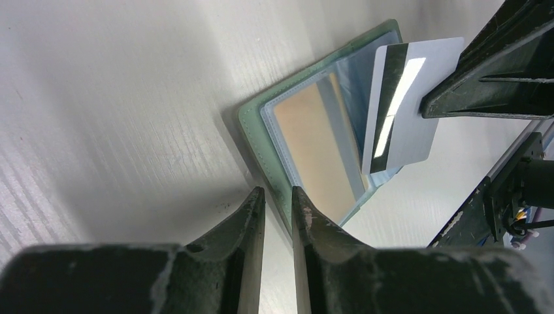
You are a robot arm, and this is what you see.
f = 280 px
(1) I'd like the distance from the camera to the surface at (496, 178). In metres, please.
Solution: 0.348 m.
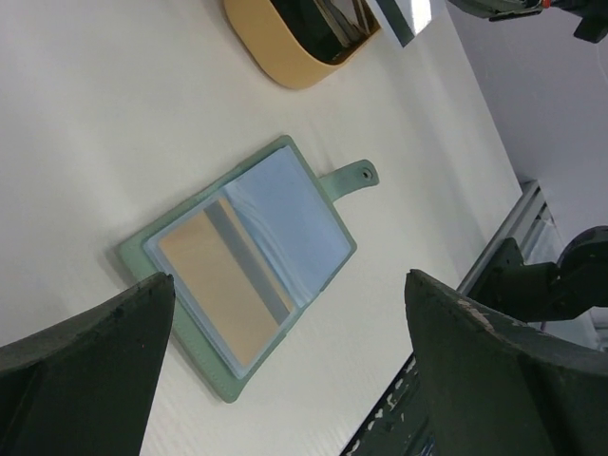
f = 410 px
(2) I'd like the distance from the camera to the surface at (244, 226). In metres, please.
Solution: 0.252 m.
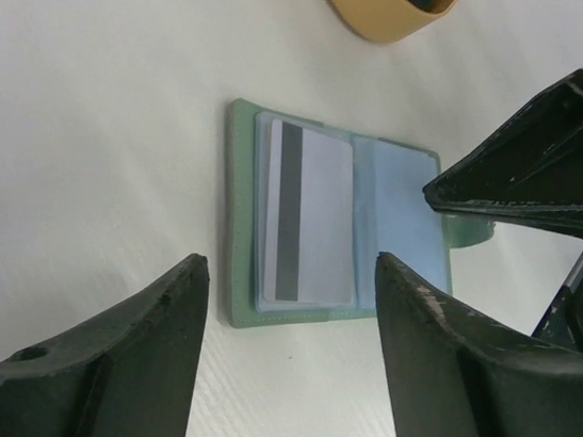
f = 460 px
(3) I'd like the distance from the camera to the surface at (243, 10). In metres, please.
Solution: 0.233 m.
